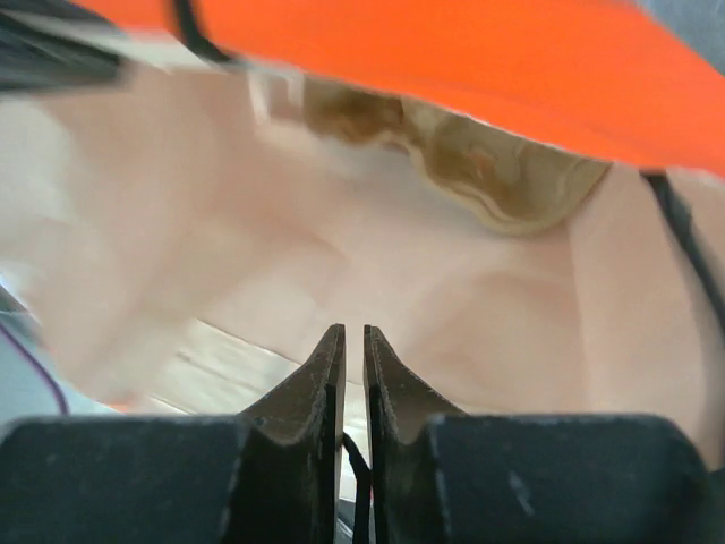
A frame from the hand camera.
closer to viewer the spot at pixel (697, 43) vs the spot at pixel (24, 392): the spot at pixel (697, 43)
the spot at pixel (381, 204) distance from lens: 284 mm
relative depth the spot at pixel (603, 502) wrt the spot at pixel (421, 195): -253 mm
